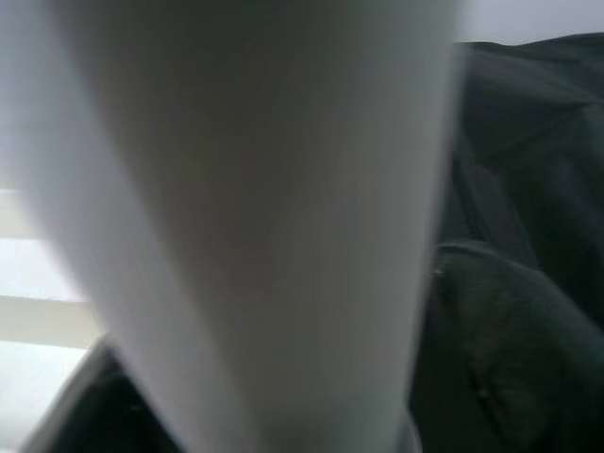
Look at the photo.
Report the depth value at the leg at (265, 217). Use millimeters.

about 83 millimeters

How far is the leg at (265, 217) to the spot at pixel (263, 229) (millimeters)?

about 3 millimeters

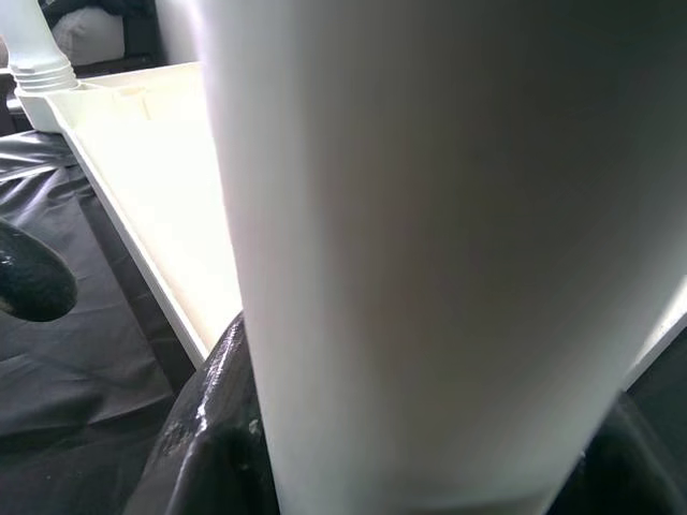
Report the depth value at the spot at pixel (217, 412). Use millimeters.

about 62 millimeters

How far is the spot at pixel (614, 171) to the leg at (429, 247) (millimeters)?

about 20 millimeters

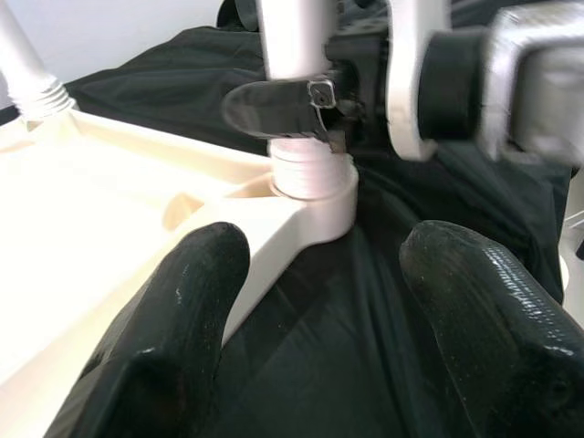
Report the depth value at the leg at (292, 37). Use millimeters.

about 175 millimeters

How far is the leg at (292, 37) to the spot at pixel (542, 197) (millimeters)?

about 192 millimeters

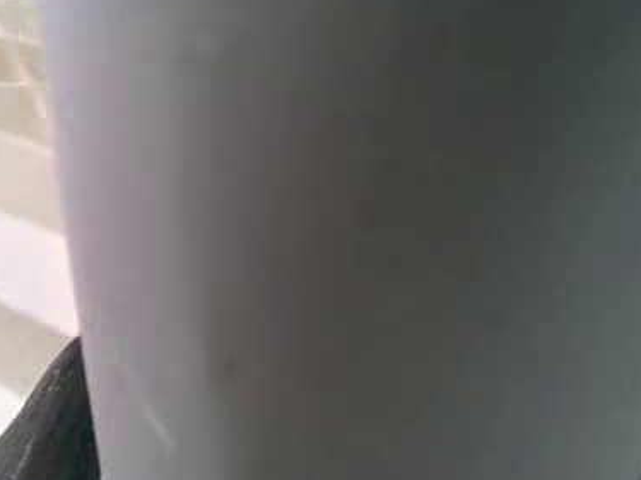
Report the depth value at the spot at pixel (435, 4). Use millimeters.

about 42 millimeters

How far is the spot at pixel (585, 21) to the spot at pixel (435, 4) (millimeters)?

about 9 millimeters

